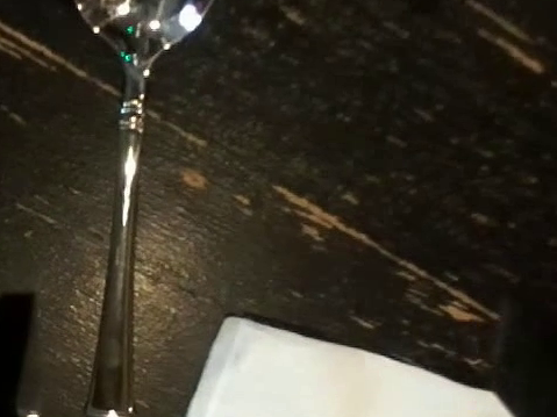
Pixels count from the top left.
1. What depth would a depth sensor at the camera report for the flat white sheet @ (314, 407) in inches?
approximately 11.5 inches
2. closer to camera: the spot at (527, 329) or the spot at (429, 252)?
the spot at (527, 329)
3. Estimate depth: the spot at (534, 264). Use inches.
approximately 11.2 inches
